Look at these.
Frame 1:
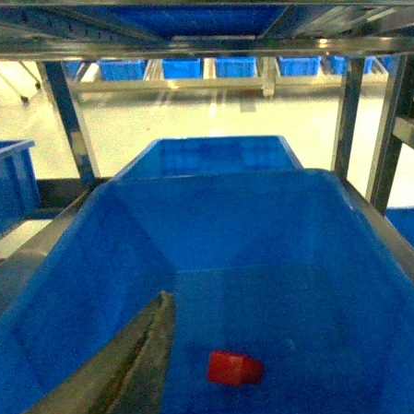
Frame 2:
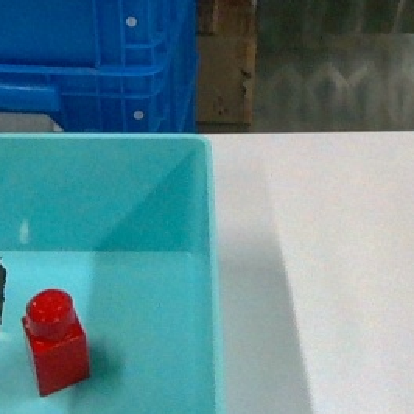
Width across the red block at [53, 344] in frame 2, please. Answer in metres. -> 0.031 metres.
